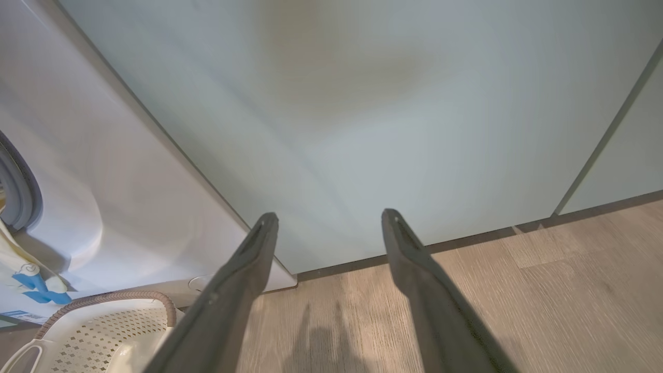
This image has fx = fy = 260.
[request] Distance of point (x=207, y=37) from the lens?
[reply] About 15.5 cm from the camera.
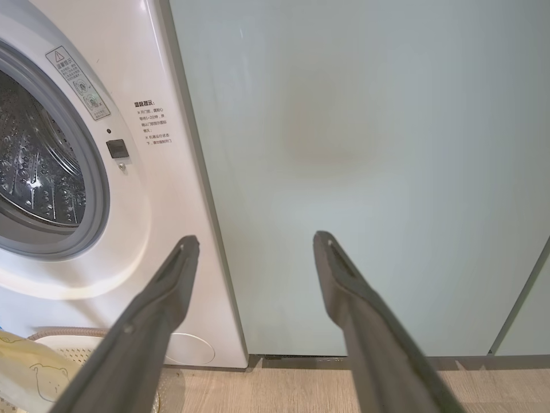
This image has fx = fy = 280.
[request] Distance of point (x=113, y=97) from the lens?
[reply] About 28.1 cm from the camera.
